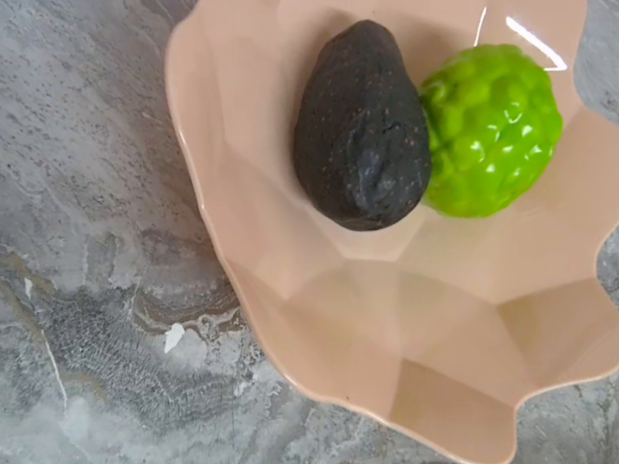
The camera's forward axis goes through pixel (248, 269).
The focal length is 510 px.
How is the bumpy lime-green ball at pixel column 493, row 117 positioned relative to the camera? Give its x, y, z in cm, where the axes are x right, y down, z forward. [10.5, -6.5, 21.1]
